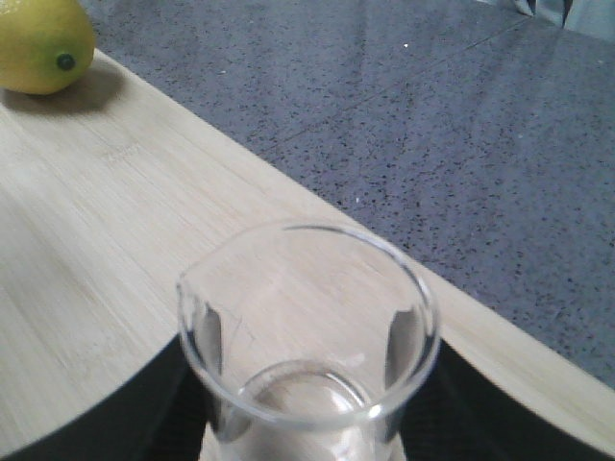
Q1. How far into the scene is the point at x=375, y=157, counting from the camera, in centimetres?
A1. ~26.5 cm

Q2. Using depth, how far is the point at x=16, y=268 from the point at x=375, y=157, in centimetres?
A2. ~17.8 cm

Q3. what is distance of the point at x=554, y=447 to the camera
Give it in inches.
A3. ~2.6 in

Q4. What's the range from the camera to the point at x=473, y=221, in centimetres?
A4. ~22.8 cm

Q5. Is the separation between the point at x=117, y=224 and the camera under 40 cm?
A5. yes

